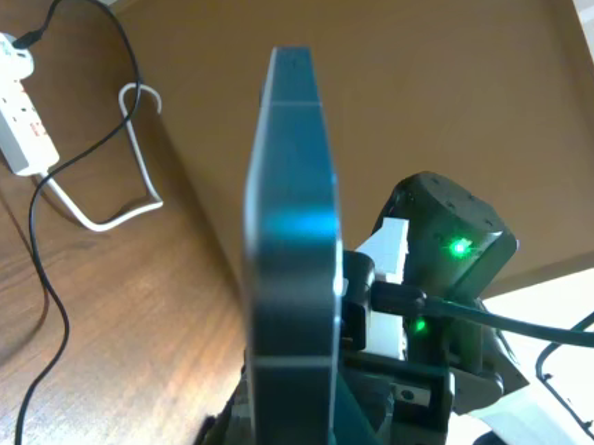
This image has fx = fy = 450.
Estimate the distance from the camera to the spot at column 210, row 321. Use inches. A rough figure will do. Spell it out. -> thirty-two inches
Please report the distance between the lens and the spot at column 90, row 404. Use inches. A rough figure will do. Spell it out. -> nineteen inches
Checking: how far is the spot at column 557, row 132 from the spot at column 585, row 205? Use inches. A rough figure will do. Spell it out. -> six inches
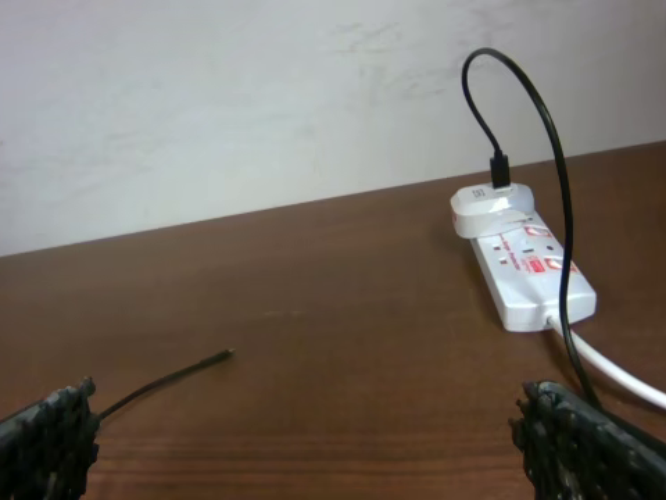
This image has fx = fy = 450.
Estimate the distance from the camera to the spot at column 79, row 245. Use inches. A rough figure will do. Spell it out. -> twenty-seven inches
Please report the distance between the lens and the spot at column 300, row 79. Use inches. A rough figure will do. Spell it out. -> twenty-two inches
Checking: how far is the spot at column 79, row 245 from the spot at column 33, row 471? Use inches. A rough figure will do. Spell it out. -> twenty-eight inches
